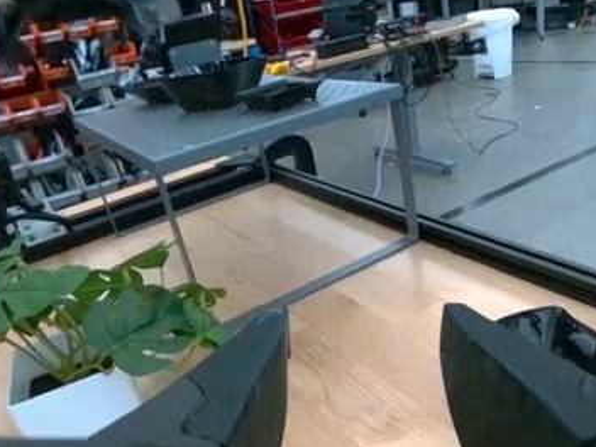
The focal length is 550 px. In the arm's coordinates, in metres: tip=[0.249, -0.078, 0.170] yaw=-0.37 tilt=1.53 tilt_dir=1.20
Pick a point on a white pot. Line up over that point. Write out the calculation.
White pot: at (73, 410)
Where the gripper would land: below the image
Offset right in the image ≈ -0.179 m
Offset up in the image ≈ 0.166 m
Image right, in the arm's axes = (cos(yaw), sin(yaw)) = (cos(-0.37), sin(-0.37)) = (0.932, -0.362)
Image up, in the arm's axes = (-sin(yaw), cos(yaw)) = (0.362, 0.932)
Move = offset right × image right + offset up × image up = -0.179 × (0.932, -0.362) + 0.166 × (0.362, 0.932) = (-0.107, 0.220) m
New position = tip + move = (0.249, -0.078) + (-0.107, 0.220) = (0.142, 0.142) m
Length of the move = √((-0.107)² + 0.220²) = 0.245 m
Lined up before the move (within 0.02 m)? 0.245 ≥ 0.02, so no
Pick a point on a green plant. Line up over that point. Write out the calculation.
Green plant: at (129, 322)
Where the gripper would land: below the image
Offset right in the image ≈ -0.125 m
Offset up in the image ≈ 0.166 m
Image right, in the arm's axes = (cos(yaw), sin(yaw)) = (cos(-0.37), sin(-0.37)) = (0.932, -0.362)
Image up, in the arm's axes = (-sin(yaw), cos(yaw)) = (0.362, 0.932)
Move = offset right × image right + offset up × image up = -0.125 × (0.932, -0.362) + 0.166 × (0.362, 0.932) = (-0.056, 0.200) m
New position = tip + move = (0.249, -0.078) + (-0.056, 0.200) = (0.193, 0.122) m
Length of the move = √((-0.056)² + 0.200²) = 0.208 m
Lined up before the move (within 0.02 m)? 0.208 ≥ 0.02, so no
